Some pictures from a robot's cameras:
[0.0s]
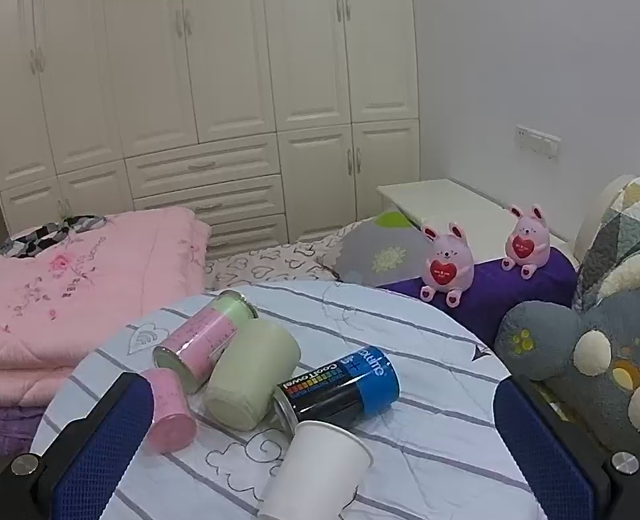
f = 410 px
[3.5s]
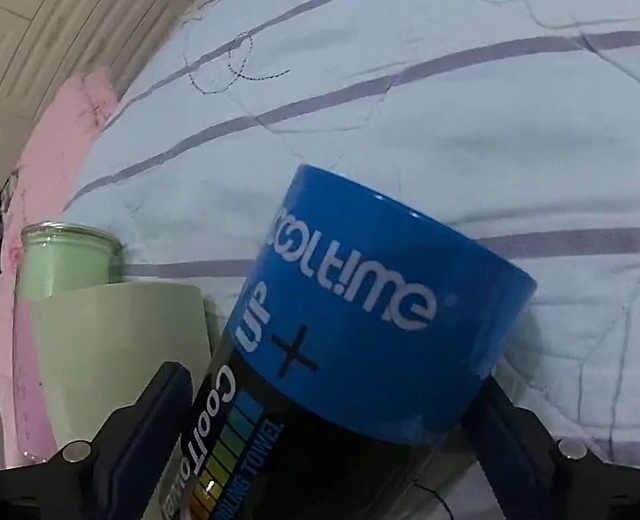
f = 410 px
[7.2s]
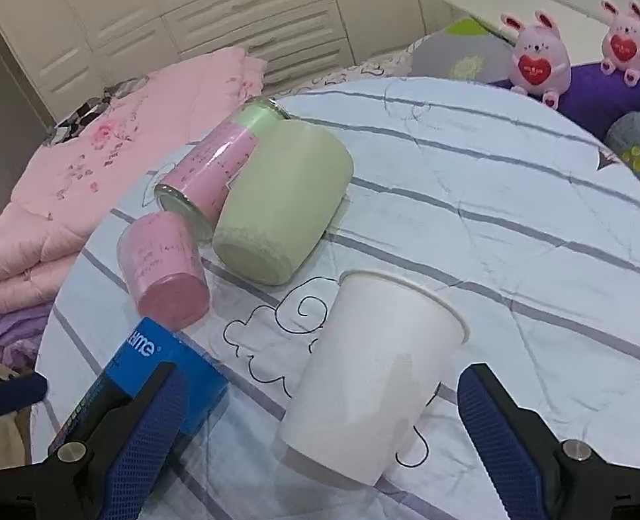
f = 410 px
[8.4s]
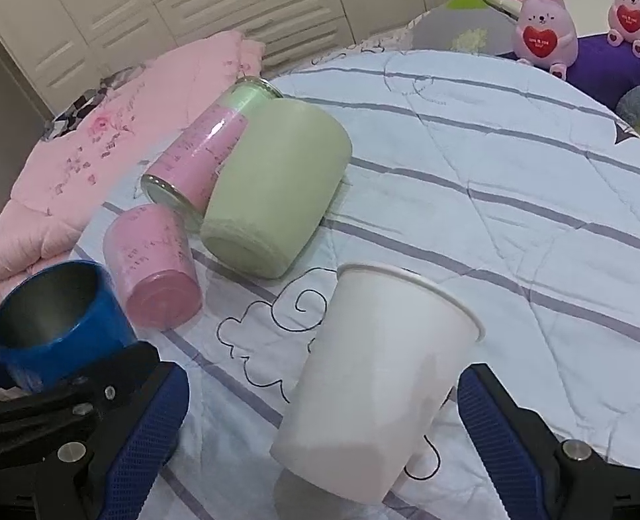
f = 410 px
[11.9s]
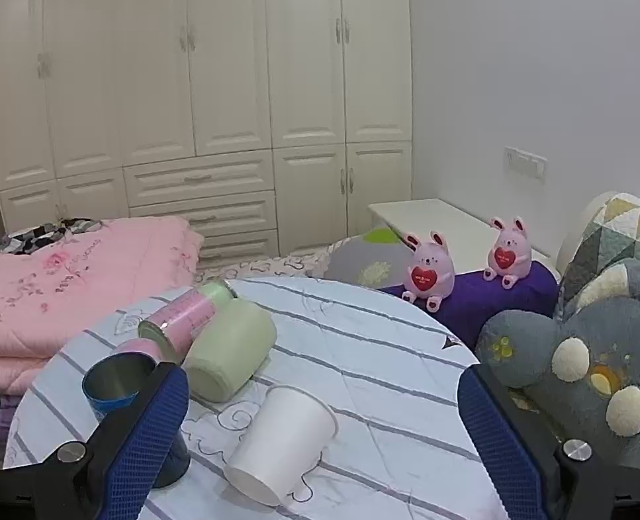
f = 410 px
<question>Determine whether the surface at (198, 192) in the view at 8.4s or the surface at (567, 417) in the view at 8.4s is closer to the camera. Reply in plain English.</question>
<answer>The surface at (567, 417) in the view at 8.4s is closer.</answer>
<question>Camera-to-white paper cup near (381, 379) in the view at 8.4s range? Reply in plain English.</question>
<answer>0.143 metres or so.</answer>
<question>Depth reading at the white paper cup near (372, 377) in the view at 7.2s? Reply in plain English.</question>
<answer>0.164 metres, roughly.</answer>
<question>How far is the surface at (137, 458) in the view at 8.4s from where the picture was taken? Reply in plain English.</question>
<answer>The camera is 0.077 metres from the surface at (137, 458) in the view at 8.4s.</answer>
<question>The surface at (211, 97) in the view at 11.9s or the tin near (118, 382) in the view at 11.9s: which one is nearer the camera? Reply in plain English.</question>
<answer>Going with the tin near (118, 382) in the view at 11.9s.</answer>
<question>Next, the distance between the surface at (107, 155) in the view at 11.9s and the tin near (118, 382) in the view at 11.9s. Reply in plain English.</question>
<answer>Around 1.919 metres, point to point.</answer>
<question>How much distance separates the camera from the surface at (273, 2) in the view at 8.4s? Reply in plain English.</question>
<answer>1.596 metres from the camera.</answer>
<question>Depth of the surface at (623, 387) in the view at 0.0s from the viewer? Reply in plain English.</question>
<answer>About 0.574 metres.</answer>
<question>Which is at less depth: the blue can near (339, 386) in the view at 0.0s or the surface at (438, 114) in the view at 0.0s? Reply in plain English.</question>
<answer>The blue can near (339, 386) in the view at 0.0s is closest.</answer>
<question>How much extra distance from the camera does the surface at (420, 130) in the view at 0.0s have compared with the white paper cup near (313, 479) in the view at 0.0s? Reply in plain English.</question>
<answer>Around 1.864 metres deeper.</answer>
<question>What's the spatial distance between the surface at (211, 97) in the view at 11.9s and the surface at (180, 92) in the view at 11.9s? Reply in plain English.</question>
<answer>Around 0.163 metres.</answer>
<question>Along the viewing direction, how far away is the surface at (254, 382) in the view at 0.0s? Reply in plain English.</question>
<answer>About 0.380 metres.</answer>
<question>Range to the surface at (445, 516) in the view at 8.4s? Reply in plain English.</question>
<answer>0.147 metres.</answer>
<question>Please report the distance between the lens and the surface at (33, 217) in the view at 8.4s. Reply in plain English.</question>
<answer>Maybe 0.853 metres.</answer>
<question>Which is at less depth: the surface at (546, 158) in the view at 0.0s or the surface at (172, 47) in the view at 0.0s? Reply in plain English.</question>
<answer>It's the surface at (546, 158) in the view at 0.0s.</answer>
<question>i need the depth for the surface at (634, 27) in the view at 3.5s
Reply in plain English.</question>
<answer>It's roughly 0.092 metres from the lens.</answer>
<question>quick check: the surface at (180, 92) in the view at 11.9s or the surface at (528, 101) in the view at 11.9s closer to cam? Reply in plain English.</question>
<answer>Closer: the surface at (528, 101) in the view at 11.9s</answer>
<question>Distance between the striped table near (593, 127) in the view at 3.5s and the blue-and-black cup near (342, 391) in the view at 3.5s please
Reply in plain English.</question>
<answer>Roughly 0.107 metres in a straight line.</answer>
